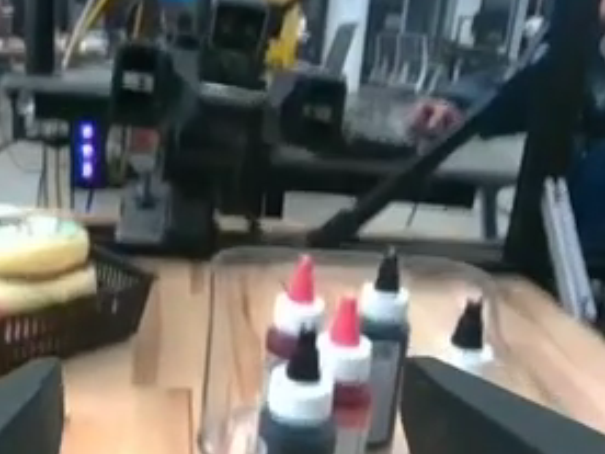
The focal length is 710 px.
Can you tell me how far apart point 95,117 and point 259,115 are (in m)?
0.59

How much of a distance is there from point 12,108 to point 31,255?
2.446 feet

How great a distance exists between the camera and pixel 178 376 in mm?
504

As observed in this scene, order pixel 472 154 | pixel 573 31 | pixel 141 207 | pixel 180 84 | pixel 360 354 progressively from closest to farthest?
pixel 360 354, pixel 180 84, pixel 573 31, pixel 141 207, pixel 472 154

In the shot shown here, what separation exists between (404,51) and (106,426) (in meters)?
4.34

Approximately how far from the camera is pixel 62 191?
4.040 feet

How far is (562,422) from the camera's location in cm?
8.7

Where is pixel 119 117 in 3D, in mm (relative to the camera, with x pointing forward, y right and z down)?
(571, -151, -90)

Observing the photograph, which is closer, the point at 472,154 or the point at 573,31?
the point at 573,31

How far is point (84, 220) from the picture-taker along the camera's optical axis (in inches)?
31.78

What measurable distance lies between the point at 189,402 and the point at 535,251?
468 mm

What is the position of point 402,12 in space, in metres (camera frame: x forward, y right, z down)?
(4.492, 0.570, -1.287)

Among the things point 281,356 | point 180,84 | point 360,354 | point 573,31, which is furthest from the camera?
point 573,31

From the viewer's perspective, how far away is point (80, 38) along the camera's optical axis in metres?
1.20

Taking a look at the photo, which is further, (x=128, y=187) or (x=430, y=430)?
(x=128, y=187)

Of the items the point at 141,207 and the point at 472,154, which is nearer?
the point at 141,207

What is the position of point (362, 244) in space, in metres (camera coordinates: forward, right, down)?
(0.822, 0.063, 0.020)

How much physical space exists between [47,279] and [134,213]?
0.33 m

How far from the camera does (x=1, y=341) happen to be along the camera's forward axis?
453 millimetres

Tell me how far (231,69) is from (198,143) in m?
0.15

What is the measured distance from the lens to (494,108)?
0.78 meters

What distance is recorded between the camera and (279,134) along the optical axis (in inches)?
22.02

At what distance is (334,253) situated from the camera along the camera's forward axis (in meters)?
0.79
